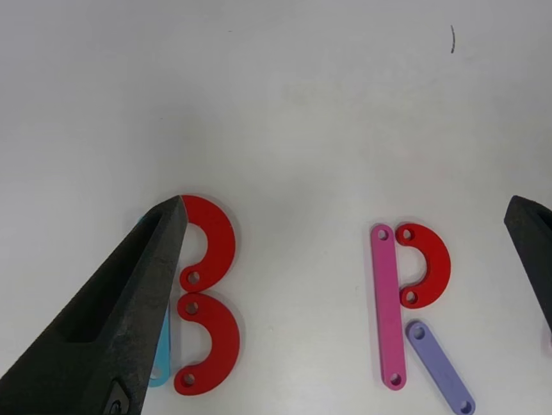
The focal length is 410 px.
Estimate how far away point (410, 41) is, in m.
0.37
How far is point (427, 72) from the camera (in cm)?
36.6
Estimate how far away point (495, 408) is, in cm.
34.1
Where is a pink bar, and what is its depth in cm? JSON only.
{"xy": [382, 239], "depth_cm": 33.8}
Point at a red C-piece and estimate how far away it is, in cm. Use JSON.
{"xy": [416, 236], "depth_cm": 34.2}
